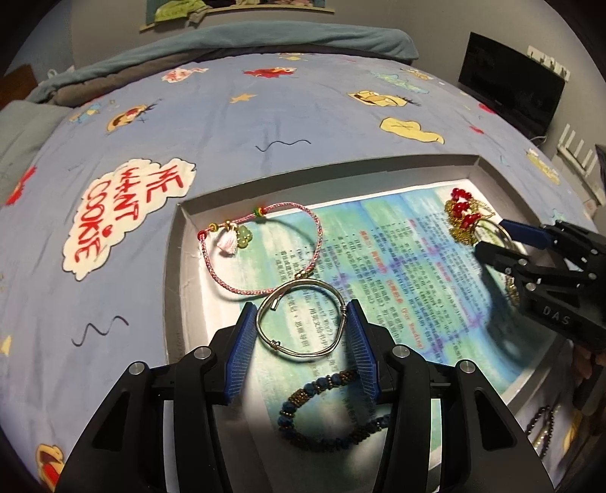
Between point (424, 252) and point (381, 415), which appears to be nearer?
point (381, 415)

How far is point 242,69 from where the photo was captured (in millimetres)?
464

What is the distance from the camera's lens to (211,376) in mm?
66

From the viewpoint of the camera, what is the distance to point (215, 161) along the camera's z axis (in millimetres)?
208

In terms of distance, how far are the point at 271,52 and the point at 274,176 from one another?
0.88m

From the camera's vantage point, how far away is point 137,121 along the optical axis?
0.29 metres

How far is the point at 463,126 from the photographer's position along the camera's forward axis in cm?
32.6

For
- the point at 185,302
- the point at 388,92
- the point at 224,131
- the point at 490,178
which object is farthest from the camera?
the point at 388,92

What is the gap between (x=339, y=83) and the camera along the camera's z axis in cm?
39.3

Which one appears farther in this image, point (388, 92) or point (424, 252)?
point (388, 92)

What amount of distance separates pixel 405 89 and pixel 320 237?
522mm

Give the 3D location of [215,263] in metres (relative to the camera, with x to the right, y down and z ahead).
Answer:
(-0.057, 0.008, 0.144)

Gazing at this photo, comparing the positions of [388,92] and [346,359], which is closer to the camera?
[346,359]

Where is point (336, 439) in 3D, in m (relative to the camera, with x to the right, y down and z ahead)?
(0.016, 0.093, 0.087)

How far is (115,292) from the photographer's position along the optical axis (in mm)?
124

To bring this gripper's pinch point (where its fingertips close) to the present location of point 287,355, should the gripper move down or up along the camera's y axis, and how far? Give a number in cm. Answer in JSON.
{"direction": "down", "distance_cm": 2.0}

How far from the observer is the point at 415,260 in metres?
0.15

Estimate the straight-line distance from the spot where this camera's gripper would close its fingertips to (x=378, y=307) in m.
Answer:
0.04

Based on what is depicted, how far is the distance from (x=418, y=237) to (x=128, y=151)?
349mm

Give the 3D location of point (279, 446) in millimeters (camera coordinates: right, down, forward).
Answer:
(-12, 96, 84)

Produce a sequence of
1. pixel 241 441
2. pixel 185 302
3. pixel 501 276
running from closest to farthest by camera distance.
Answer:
pixel 241 441
pixel 185 302
pixel 501 276

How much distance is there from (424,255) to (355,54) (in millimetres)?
1012

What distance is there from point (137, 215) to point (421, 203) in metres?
0.25

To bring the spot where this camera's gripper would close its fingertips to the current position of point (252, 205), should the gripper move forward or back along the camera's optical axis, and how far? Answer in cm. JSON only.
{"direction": "forward", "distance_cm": 2.4}

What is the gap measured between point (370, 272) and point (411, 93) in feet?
1.69

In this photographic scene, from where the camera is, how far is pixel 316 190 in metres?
0.16

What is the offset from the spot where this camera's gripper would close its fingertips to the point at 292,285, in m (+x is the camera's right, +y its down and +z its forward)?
(-0.006, -0.014, 0.003)
